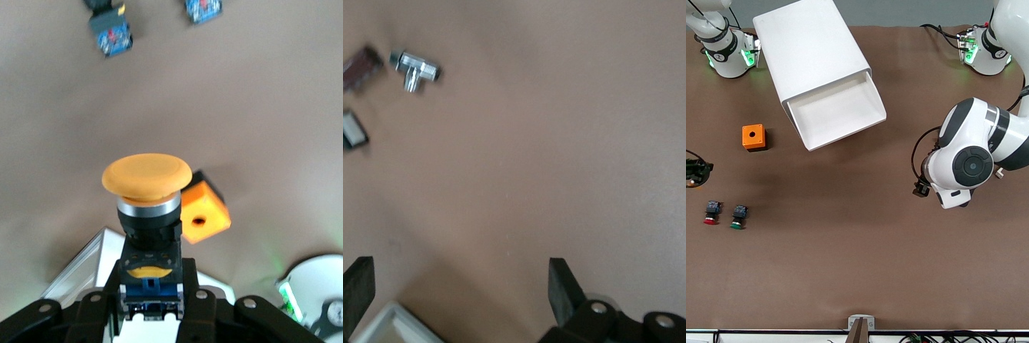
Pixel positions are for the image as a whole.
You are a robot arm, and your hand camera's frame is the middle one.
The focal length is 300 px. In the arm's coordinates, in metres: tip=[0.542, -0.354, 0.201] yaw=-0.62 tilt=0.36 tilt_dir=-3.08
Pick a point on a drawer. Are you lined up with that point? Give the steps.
Drawer: pixel (394, 322)
Going straight down, the gripper lands at: (519, 162)
Offset right in the picture ≈ -0.186 m
Offset up in the picture ≈ -0.271 m
Picture right, in the arm's axes = (cos(yaw), sin(yaw)) = (cos(-0.62), sin(-0.62)) = (0.814, -0.581)
Picture up, in the arm's axes = (-sin(yaw), cos(yaw)) = (0.581, 0.814)
Move = offset right × picture right + offset up × picture up = -0.186 × (0.814, -0.581) + (-0.271) × (0.581, 0.814) = (-0.309, -0.113) m
Target = tip + move = (0.542, -0.354) + (-0.309, -0.113) = (0.233, -0.467) m
Length of the move = √((-0.309)² + (-0.113)²) = 0.329 m
Lined up (within 0.02 m)? 0.329 ≥ 0.02, so no
